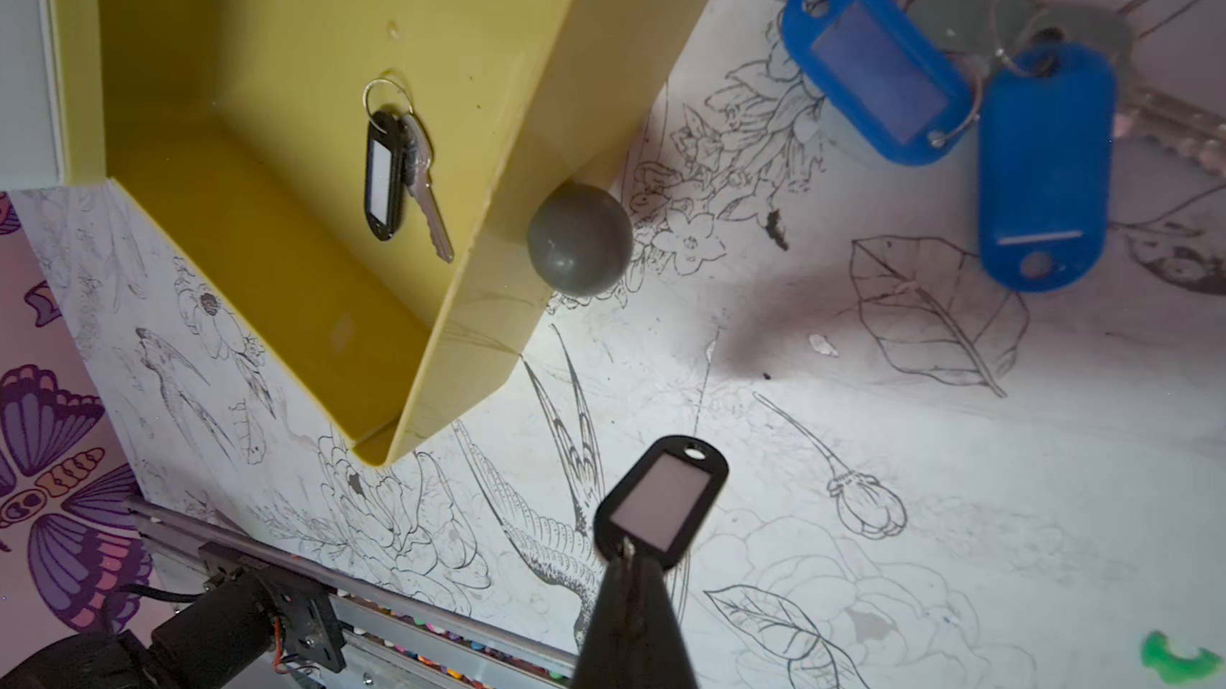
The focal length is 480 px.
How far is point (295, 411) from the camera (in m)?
0.305
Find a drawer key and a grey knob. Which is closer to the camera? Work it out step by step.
Drawer key: at (387, 175), depth ≈ 19.1 cm
Grey knob: at (579, 239), depth ≈ 12.2 cm
Comparison: 12.2 < 19.1
Closer to the camera: grey knob
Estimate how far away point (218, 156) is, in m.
0.218
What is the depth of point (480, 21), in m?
0.159
